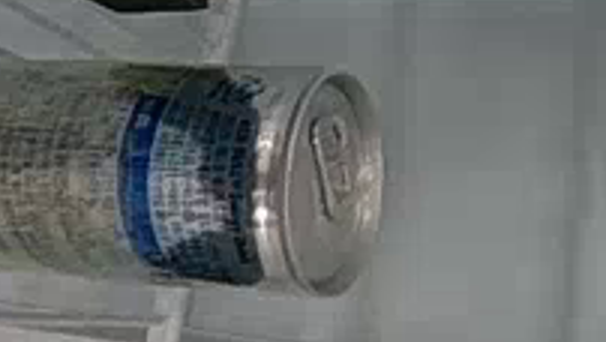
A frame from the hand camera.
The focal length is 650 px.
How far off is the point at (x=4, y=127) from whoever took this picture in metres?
0.160 m.

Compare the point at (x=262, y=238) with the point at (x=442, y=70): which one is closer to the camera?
The point at (x=262, y=238).

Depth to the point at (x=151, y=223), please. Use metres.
0.142 m.

